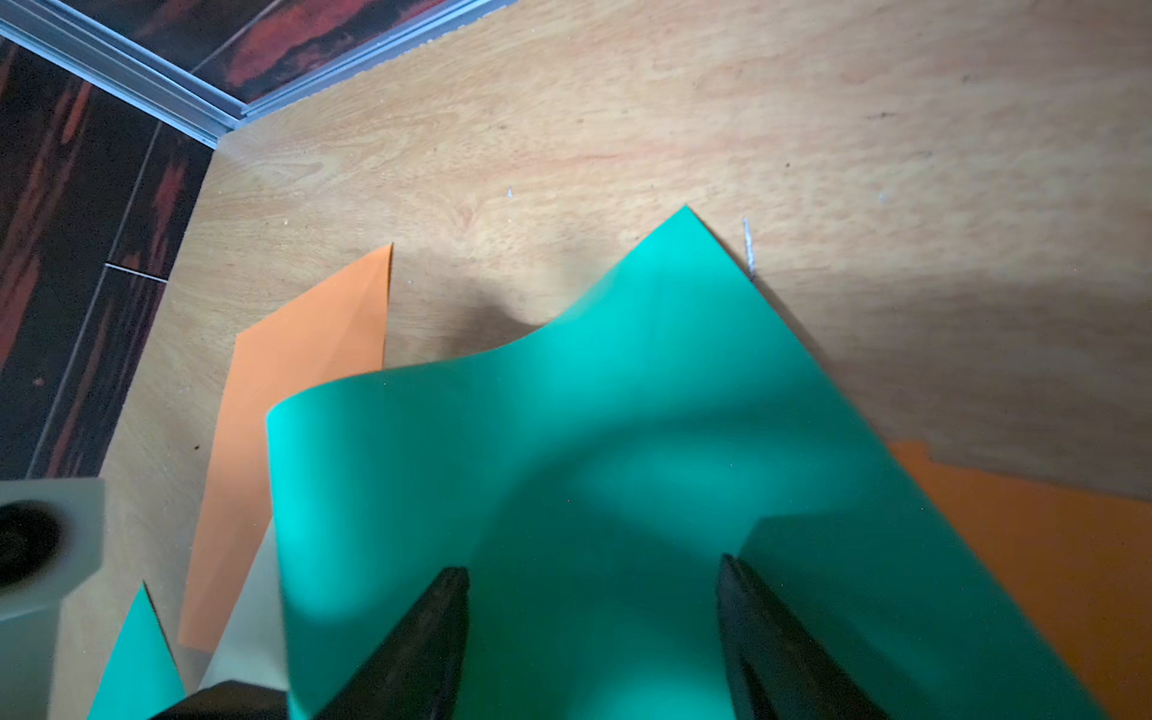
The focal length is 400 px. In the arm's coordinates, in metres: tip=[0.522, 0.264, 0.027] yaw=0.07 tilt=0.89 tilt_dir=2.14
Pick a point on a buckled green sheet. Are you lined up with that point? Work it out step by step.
Buckled green sheet: pixel (622, 435)
Where the gripper would land if lowered straight down: (605, 578)
Error right in the image ≈ 0.005 m
Error up in the image ≈ 0.034 m
Image right, in the arm's axes = (cos(yaw), sin(yaw)) = (cos(0.07), sin(0.07)) = (0.998, 0.070)
Image up, in the arm's axes = (-sin(yaw), cos(yaw)) = (-0.070, 0.998)
Move = error right · image right + error up · image up = 0.005 · (0.998, 0.070) + 0.034 · (-0.070, 0.998) = (0.003, 0.034) m
Target = tip + move = (0.522, 0.264) + (0.003, 0.034) = (0.525, 0.298) m
Distance to move = √(0.003² + 0.034²) = 0.034 m
Lined up (within 0.02 m)? 0.034 ≥ 0.02, so no
